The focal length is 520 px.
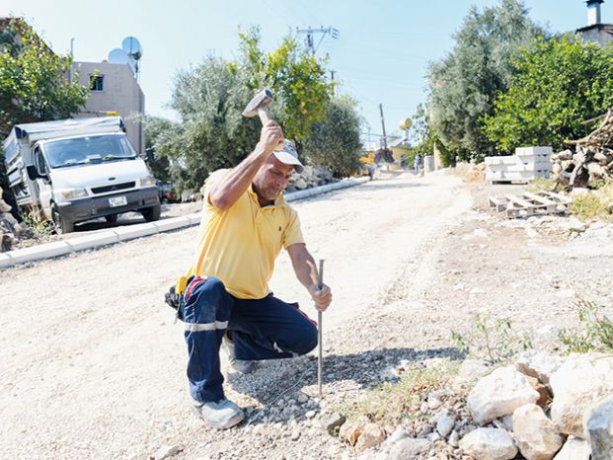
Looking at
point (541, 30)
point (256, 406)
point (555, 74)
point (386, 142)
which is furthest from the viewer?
point (386, 142)

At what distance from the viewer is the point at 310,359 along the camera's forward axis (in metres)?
3.62

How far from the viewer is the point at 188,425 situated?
2.99 m

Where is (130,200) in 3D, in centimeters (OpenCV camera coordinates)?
(-366, -61, 1089)

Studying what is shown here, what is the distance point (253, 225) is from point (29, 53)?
18710 mm

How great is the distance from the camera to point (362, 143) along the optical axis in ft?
85.0

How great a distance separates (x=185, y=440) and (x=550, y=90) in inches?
632

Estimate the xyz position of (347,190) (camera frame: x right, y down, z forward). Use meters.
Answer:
(1.38, -1.33, 17.41)

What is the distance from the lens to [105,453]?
9.27 ft

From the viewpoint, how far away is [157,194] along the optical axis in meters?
11.4

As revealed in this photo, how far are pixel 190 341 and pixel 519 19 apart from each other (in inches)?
953

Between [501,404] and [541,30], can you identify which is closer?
[501,404]

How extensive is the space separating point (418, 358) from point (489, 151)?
20.5m

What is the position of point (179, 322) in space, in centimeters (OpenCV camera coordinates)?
(-114, 83, 467)

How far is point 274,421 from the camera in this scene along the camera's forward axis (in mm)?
2900

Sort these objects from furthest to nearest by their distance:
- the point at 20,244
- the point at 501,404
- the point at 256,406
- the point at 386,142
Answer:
the point at 386,142 → the point at 20,244 → the point at 256,406 → the point at 501,404

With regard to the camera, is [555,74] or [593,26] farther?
[593,26]

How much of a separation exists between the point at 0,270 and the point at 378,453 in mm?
6466

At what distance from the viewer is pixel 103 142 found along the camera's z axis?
11.9 meters

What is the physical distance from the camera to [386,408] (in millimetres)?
2649

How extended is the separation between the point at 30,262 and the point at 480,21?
2184 cm

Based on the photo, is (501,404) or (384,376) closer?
(501,404)

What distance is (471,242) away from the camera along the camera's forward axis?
7.22m
